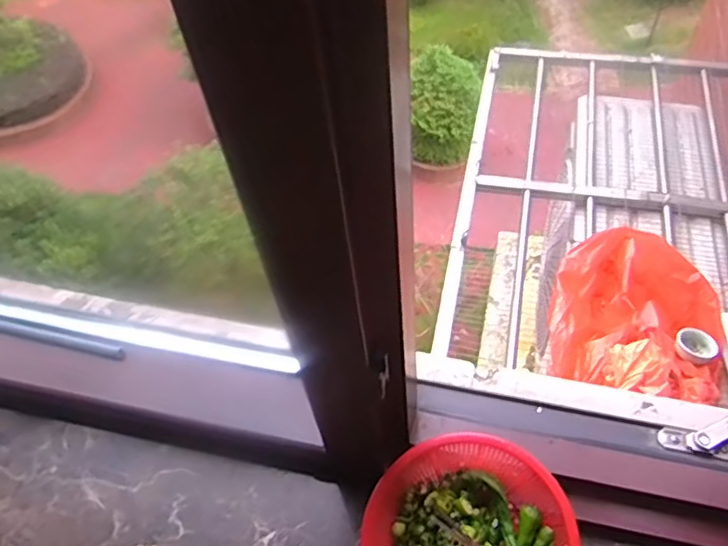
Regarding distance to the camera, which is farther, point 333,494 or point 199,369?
point 199,369

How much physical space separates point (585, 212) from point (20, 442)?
38.37 inches

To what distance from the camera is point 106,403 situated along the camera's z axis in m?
0.633

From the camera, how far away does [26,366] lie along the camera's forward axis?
25.48 inches

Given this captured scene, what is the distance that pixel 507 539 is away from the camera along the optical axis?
0.498 metres

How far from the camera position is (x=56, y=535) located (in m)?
0.592

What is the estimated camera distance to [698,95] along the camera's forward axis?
1322mm

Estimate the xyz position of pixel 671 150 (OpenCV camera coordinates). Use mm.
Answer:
(652, -260, 1245)

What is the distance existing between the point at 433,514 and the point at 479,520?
4.1cm

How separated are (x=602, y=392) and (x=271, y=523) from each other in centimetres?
39.3

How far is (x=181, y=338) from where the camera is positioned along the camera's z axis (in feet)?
2.175

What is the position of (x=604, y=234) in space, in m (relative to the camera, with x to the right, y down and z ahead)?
(0.407, -0.065, 1.003)

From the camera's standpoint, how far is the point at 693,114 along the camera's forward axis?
1309 millimetres

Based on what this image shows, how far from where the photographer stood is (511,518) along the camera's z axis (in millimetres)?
534

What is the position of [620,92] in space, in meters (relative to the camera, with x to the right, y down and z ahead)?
(0.601, -0.423, 1.384)

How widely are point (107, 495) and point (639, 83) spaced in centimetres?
133.6

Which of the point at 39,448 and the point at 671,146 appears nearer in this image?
the point at 39,448

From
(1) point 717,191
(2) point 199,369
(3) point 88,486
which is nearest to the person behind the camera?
(3) point 88,486

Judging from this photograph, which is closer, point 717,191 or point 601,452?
point 601,452

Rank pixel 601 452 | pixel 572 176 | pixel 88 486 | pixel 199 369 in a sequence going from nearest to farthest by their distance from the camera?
pixel 601 452 < pixel 88 486 < pixel 199 369 < pixel 572 176

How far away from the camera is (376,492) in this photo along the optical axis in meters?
0.527

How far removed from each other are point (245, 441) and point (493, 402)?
0.822 ft

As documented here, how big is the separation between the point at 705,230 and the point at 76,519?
1.081 m
